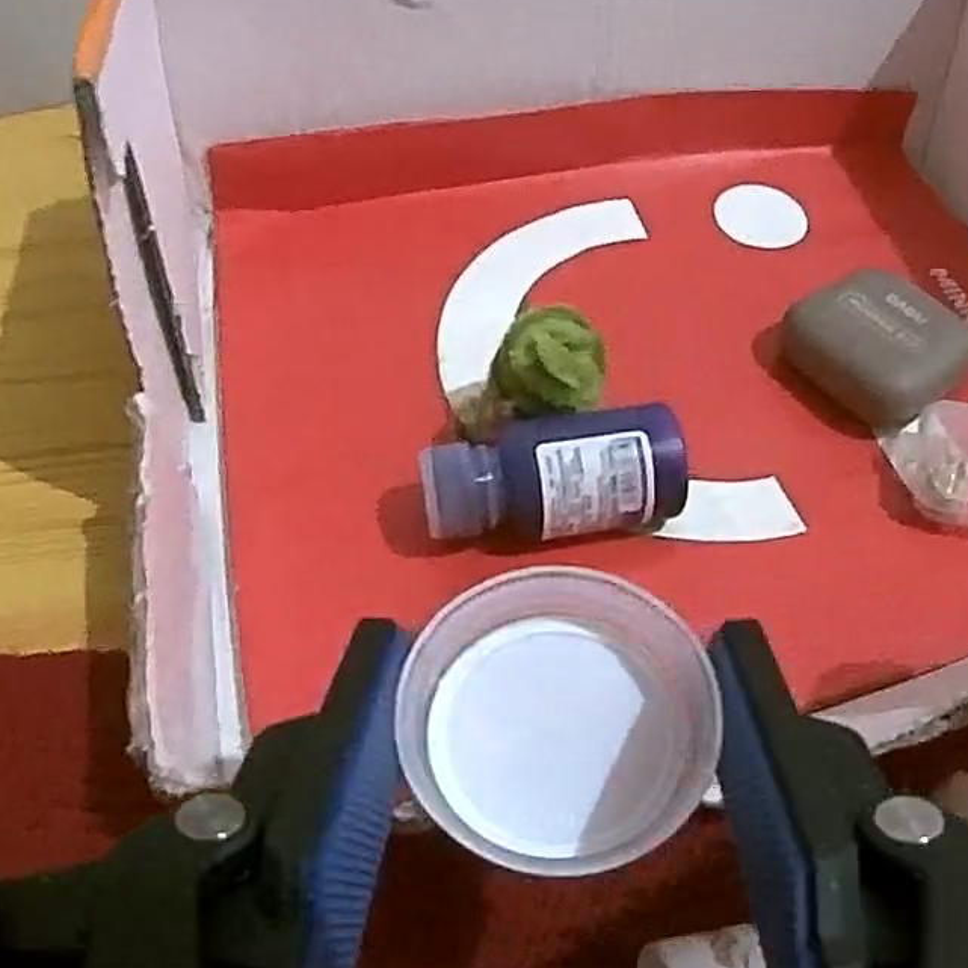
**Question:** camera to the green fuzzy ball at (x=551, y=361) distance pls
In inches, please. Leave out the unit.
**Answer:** 8.1

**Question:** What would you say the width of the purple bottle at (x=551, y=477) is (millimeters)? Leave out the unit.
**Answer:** 26

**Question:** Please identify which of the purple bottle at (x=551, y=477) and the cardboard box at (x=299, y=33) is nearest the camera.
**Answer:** purple bottle

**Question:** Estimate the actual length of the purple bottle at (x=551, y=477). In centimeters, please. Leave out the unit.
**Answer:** 5.6

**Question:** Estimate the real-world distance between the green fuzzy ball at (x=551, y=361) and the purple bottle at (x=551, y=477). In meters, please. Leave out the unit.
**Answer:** 0.028

